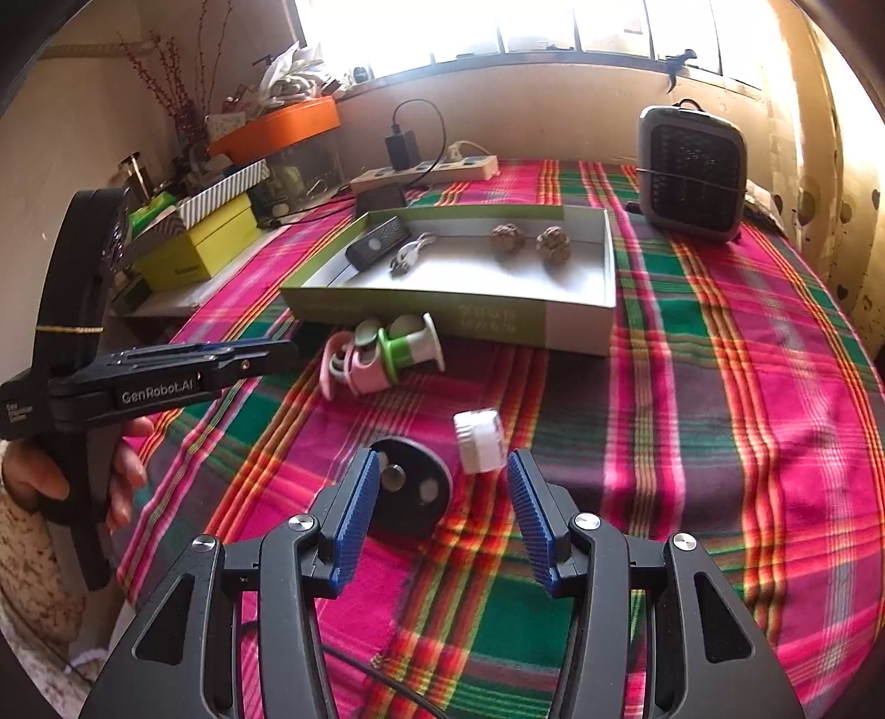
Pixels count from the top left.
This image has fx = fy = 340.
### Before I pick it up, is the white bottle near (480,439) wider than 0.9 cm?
yes

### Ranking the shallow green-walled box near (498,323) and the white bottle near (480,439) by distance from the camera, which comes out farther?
shallow green-walled box

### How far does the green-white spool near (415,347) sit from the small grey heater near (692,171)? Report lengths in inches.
12.0

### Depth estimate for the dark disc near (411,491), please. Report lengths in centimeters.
13.5

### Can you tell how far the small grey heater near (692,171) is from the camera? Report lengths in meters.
0.210

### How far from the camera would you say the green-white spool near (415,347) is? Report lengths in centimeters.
18.6

